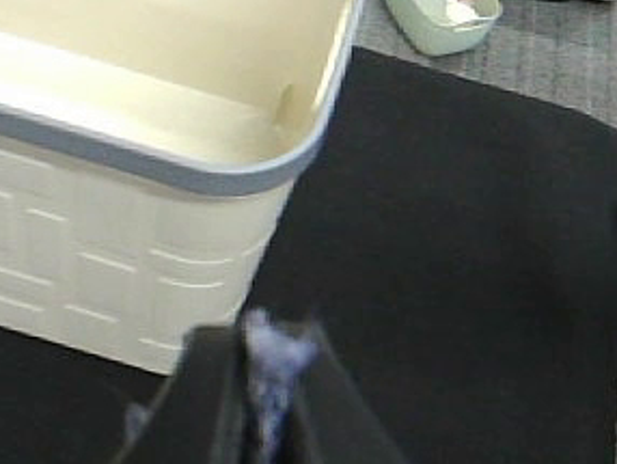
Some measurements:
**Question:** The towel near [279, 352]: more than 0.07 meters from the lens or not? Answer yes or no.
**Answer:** Yes

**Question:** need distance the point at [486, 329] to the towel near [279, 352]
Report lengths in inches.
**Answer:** 22.9 inches

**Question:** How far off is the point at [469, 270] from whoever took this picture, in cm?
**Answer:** 70.0 centimeters

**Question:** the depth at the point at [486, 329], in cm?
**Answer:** 67.7 centimeters

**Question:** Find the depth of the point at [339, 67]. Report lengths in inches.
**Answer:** 20.1 inches

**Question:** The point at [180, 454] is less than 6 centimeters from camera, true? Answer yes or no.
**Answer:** No

